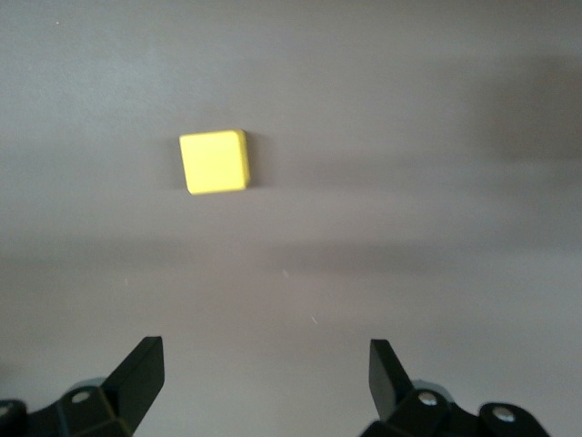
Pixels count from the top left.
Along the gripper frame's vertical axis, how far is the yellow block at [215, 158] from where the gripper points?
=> Up: 95 mm
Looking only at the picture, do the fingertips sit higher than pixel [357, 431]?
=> Yes
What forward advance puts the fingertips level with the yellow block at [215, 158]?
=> 139 mm
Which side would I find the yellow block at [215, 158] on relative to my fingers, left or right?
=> Left
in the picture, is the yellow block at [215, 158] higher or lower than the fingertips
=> Higher
